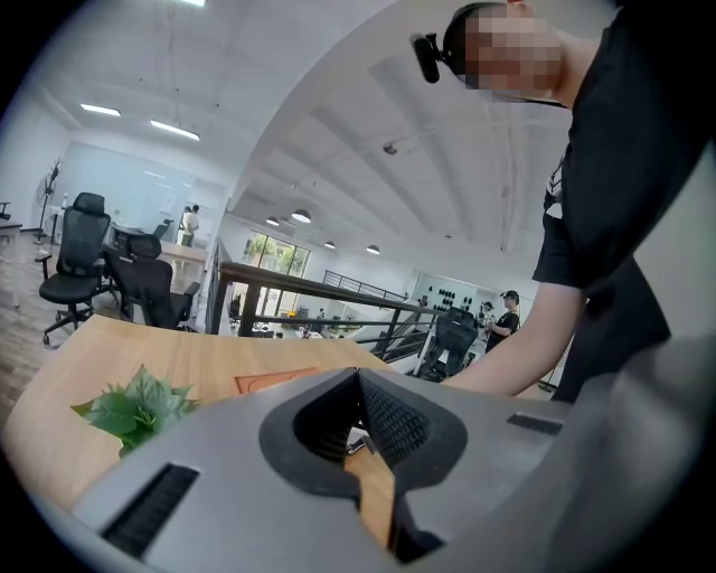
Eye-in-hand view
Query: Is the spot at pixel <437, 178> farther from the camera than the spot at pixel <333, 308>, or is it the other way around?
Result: spot at pixel <333, 308>
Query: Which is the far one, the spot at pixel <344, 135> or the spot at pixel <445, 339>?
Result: spot at pixel <344, 135>
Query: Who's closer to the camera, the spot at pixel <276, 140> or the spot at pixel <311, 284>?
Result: spot at pixel <311, 284>
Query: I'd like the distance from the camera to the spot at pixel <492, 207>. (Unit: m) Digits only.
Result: 3.03
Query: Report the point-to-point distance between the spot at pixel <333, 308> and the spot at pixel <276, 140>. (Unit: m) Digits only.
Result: 5.97
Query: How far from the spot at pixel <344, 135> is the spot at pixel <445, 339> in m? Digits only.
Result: 3.83
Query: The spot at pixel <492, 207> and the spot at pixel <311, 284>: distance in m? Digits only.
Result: 4.30
